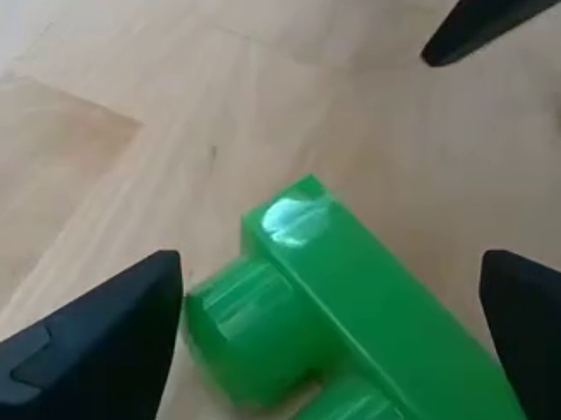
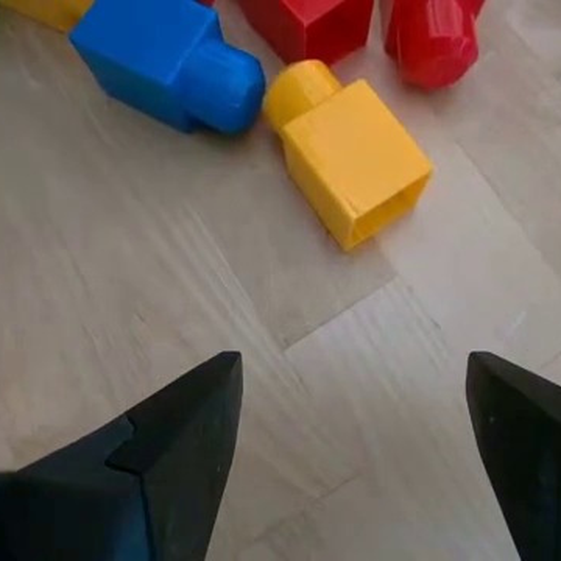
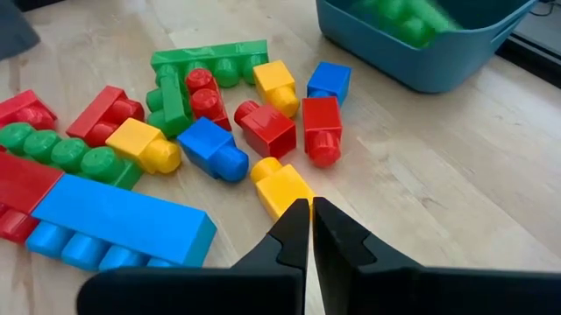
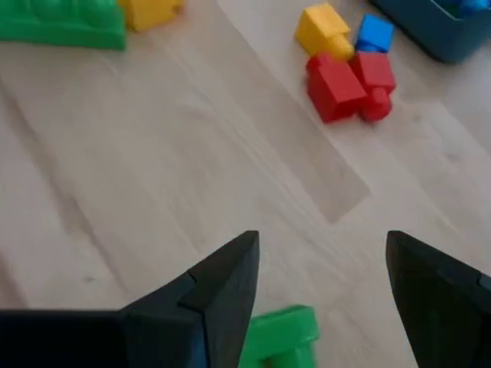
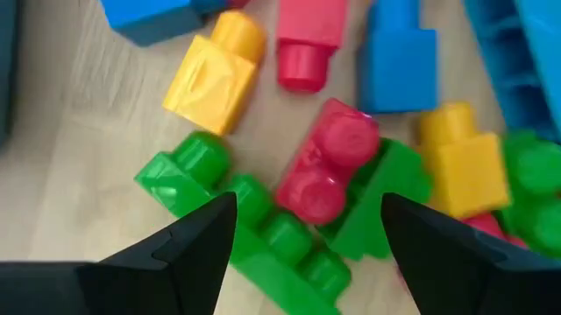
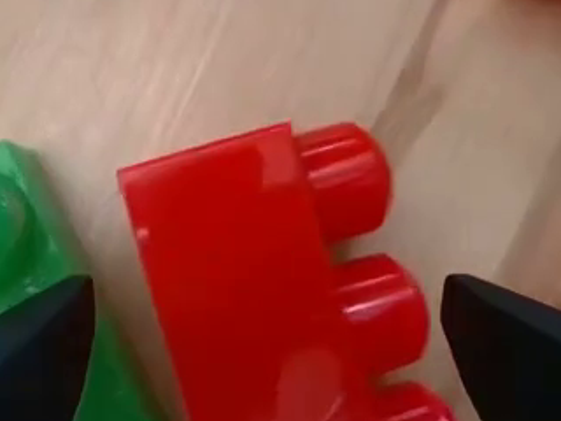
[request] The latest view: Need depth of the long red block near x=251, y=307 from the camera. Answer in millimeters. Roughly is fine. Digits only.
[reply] 116
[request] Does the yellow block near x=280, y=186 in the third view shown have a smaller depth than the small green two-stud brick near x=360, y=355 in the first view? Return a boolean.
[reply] False
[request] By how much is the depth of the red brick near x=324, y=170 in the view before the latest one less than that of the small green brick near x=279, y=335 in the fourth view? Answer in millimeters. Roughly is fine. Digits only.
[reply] 53
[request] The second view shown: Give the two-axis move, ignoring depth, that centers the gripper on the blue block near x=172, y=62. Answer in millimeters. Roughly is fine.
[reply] left: 54 and up: 65
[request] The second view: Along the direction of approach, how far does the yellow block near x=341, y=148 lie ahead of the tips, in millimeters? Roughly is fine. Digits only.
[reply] 61
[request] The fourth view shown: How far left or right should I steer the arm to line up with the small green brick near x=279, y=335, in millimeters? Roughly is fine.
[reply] left: 17
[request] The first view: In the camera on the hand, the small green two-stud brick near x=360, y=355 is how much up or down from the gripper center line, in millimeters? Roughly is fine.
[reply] down: 4
